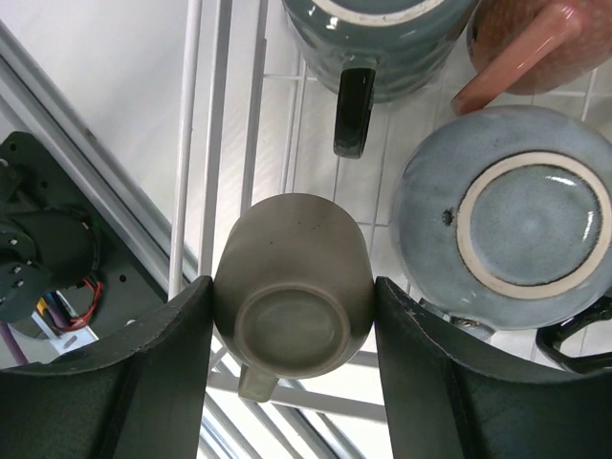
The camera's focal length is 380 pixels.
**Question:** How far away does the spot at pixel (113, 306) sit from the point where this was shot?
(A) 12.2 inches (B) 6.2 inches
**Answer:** A

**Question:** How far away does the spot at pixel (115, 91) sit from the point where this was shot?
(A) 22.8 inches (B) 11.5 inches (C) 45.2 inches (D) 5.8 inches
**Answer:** B

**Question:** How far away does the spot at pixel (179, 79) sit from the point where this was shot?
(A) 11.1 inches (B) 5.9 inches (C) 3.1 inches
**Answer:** A

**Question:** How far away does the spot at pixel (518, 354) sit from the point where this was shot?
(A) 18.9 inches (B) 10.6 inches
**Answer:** B

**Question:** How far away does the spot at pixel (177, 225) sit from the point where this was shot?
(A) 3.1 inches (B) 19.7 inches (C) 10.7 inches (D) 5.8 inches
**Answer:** D

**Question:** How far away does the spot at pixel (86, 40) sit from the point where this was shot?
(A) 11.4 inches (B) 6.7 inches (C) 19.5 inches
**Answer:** A

